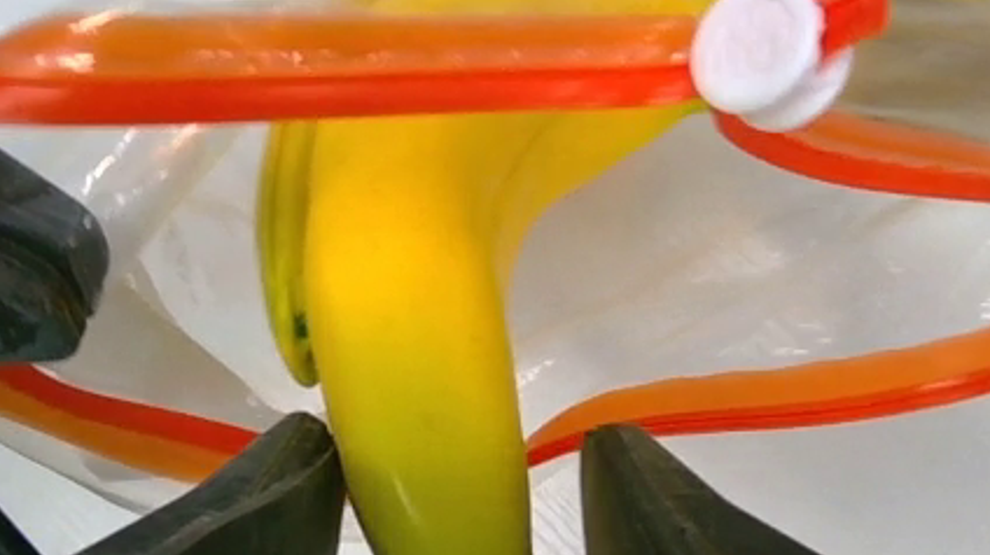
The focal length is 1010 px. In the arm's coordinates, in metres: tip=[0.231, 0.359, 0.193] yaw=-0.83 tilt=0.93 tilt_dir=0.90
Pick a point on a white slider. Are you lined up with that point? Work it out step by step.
White slider: at (764, 75)
Going straight down, the gripper lands at: (460, 438)
Error right in the picture ≈ 0.041 m
Error up in the picture ≈ 0.044 m
Picture right, in the arm's axes = (cos(yaw), sin(yaw)) = (cos(-0.83), sin(-0.83)) = (0.675, -0.738)
Picture up, in the arm's axes = (-sin(yaw), cos(yaw)) = (0.738, 0.675)
Move = error right * picture right + error up * picture up = 0.041 * (0.675, -0.738) + 0.044 * (0.738, 0.675) = (0.060, -0.001) m
Target = tip + move = (0.231, 0.359) + (0.060, -0.001) = (0.291, 0.358) m
Distance to move = sqrt(0.060^2 + (-0.001)^2) = 0.060 m
Lined up (within 0.02 m)? 0.060 >= 0.02, so no
